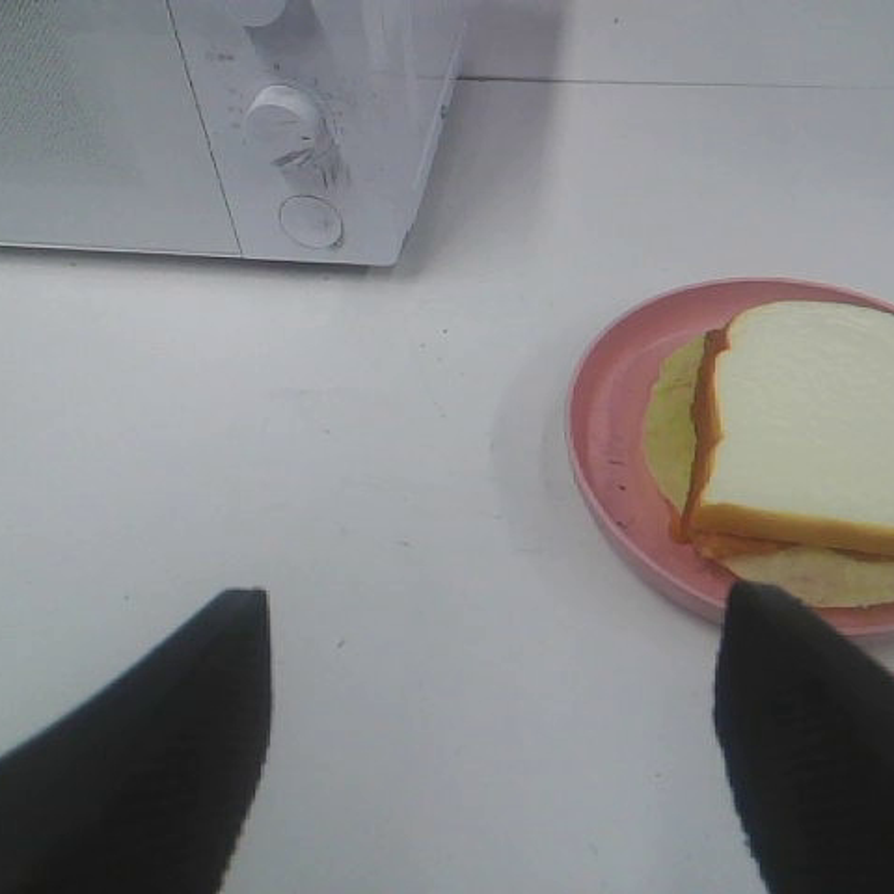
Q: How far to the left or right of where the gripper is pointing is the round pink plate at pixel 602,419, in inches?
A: right by 2.4
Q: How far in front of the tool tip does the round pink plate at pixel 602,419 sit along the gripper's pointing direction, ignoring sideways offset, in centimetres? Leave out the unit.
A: 32.9
